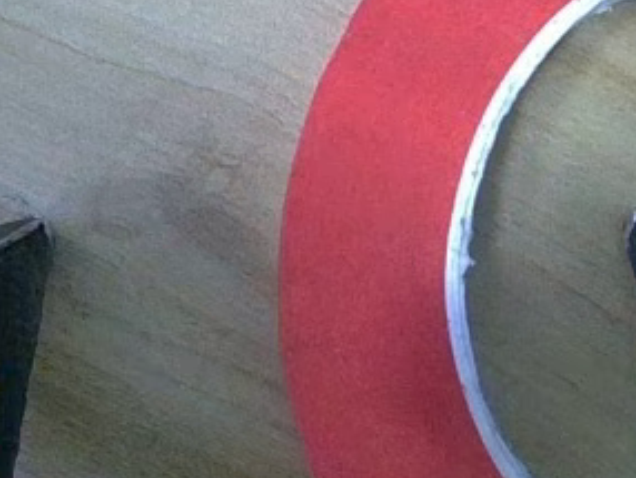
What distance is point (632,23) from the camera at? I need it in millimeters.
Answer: 105 millimeters
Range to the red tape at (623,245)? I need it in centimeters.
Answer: 10.6 centimeters
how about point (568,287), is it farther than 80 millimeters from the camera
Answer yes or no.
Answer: Yes
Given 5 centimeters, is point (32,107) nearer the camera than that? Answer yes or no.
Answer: No
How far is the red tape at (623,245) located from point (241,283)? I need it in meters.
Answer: 0.045 meters
